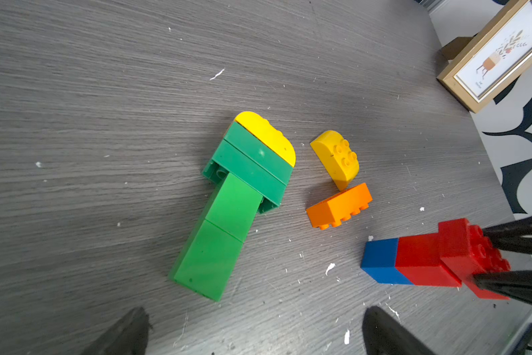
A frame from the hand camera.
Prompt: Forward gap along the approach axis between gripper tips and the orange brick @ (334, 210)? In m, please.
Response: Approx. 0.112 meters

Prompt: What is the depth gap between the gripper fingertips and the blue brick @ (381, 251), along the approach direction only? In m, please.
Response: Approx. 0.122 meters

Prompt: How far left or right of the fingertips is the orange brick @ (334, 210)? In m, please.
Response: Right by 0.074 meters

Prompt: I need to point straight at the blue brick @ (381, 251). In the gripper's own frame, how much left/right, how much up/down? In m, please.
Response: Right by 0.134 meters and down by 0.067 meters

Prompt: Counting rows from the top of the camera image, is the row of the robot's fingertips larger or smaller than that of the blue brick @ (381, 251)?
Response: Larger

